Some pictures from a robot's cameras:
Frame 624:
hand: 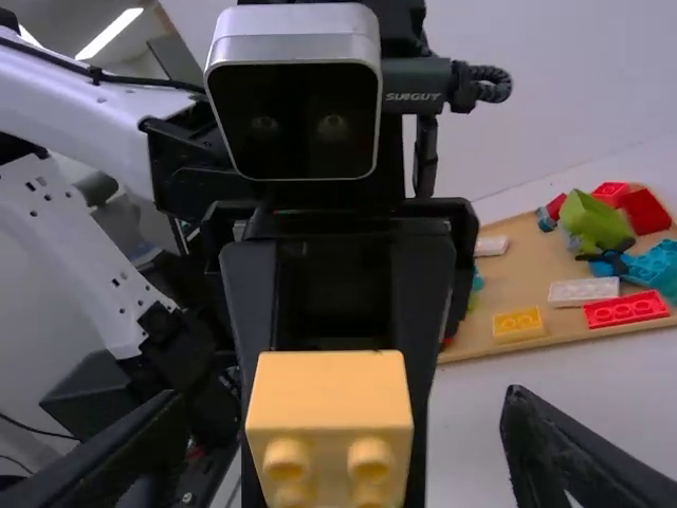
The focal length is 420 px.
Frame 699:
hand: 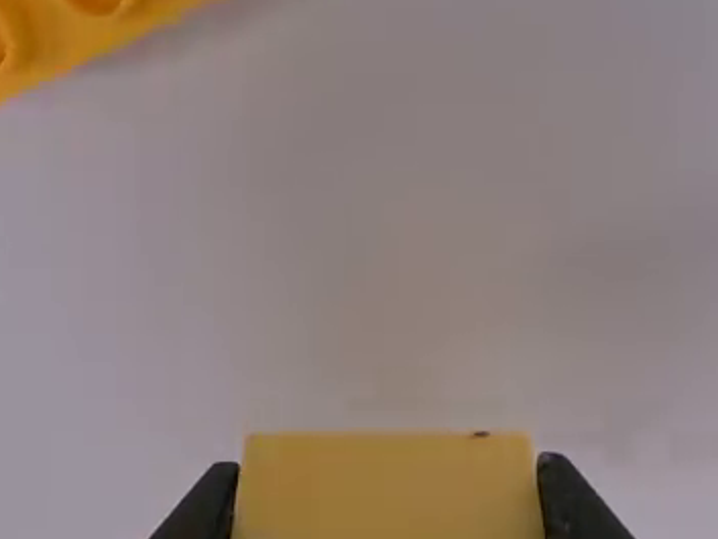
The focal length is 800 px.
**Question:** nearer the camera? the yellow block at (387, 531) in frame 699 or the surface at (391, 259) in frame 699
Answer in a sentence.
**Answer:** In the depth comparison of the yellow block at (387, 531) in frame 699 and the surface at (391, 259) in frame 699, the closer one is the yellow block at (387, 531) in frame 699.

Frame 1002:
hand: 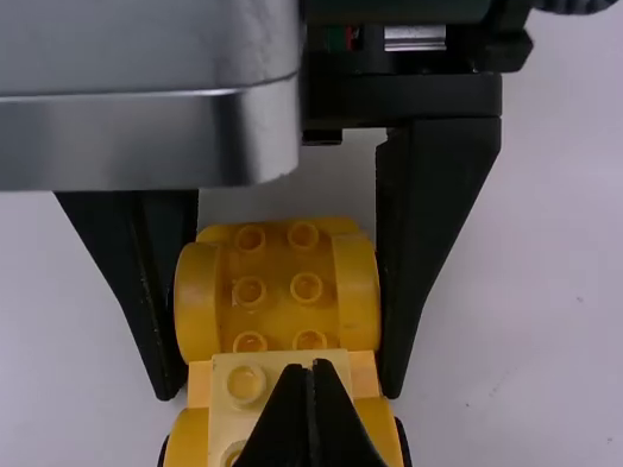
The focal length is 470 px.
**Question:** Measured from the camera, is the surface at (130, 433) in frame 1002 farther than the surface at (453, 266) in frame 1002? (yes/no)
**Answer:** no

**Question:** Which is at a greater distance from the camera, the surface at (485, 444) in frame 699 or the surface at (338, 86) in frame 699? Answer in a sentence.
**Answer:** Of the surface at (485, 444) in frame 699 and the surface at (338, 86) in frame 699, the one sitting further away is the surface at (338, 86) in frame 699.

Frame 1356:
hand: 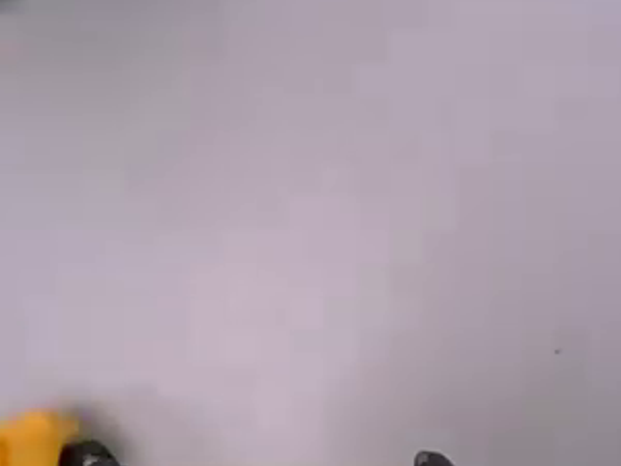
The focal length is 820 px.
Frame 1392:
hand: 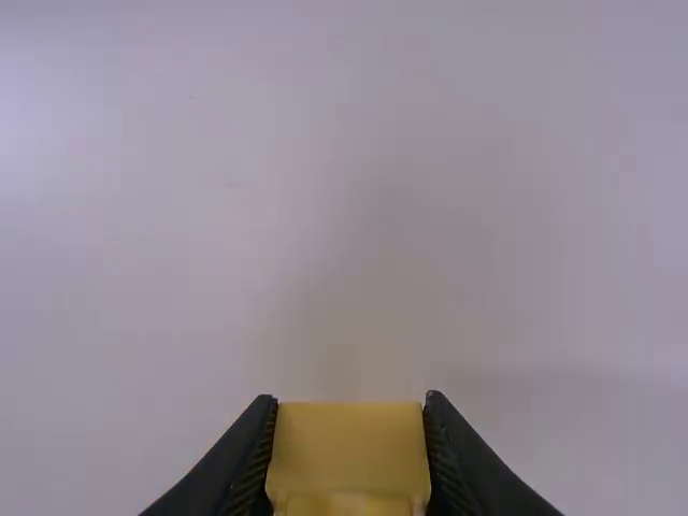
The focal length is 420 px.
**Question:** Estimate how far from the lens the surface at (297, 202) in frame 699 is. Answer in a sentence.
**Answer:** From where the picture was taken, the surface at (297, 202) in frame 699 is about 0.125m away.

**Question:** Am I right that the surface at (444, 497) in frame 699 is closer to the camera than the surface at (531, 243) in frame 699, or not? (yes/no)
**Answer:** yes

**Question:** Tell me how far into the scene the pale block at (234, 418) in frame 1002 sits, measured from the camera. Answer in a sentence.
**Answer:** Looking through the camera, the pale block at (234, 418) in frame 1002 is about 0.100m away.

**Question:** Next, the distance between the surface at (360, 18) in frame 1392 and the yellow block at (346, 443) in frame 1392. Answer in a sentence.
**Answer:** The distance from the surface at (360, 18) in frame 1392 to the yellow block at (346, 443) in frame 1392 is 0.115m.

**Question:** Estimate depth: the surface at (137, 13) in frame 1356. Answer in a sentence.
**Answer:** The camera sees the surface at (137, 13) in frame 1356 at a depth of 0.215m.

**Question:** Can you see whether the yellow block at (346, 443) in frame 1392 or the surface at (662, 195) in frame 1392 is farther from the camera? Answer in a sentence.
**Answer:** Comparing how far the yellow block at (346, 443) in frame 1392 and the surface at (662, 195) in frame 1392 are from the camera, the farther is the surface at (662, 195) in frame 1392.

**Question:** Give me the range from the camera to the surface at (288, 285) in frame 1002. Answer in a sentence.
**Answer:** The camera is separated from the surface at (288, 285) in frame 1002 by 0.120m.

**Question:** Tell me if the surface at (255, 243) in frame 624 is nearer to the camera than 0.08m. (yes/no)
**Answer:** no

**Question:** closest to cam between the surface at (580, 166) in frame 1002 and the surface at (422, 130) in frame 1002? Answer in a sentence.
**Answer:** Comparing the surface at (580, 166) in frame 1002 with the surface at (422, 130) in frame 1002, the nearer to the camera is the surface at (422, 130) in frame 1002.

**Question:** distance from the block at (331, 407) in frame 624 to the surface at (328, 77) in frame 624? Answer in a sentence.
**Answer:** The straight-line distance between the block at (331, 407) in frame 624 and the surface at (328, 77) in frame 624 is 0.074m.

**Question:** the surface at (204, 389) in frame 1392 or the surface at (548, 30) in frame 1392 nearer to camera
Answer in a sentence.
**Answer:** Between the surface at (204, 389) in frame 1392 and the surface at (548, 30) in frame 1392, the one more in the foreground is the surface at (548, 30) in frame 1392.

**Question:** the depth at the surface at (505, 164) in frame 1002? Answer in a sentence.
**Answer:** Seen from the camera, the surface at (505, 164) in frame 1002 lies at a depth of 0.174m.

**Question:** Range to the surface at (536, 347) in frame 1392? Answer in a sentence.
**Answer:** The z-distance from the camera to the surface at (536, 347) in frame 1392 is 0.136m.

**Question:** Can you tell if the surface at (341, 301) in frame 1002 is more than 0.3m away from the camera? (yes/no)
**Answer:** no

